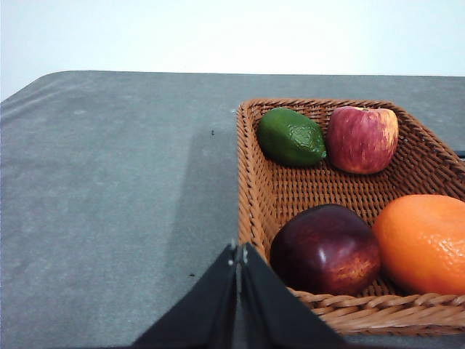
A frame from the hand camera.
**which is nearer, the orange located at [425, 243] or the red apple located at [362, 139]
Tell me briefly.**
It's the orange.

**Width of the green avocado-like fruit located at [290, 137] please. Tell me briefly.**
I'd put it at 2.3 inches.

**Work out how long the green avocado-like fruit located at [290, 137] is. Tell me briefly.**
Somewhere around 3.2 inches.

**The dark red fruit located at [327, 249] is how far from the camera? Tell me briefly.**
I'd estimate 7.7 inches.

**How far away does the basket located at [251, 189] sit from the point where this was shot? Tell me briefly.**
It's about 9.6 inches away.

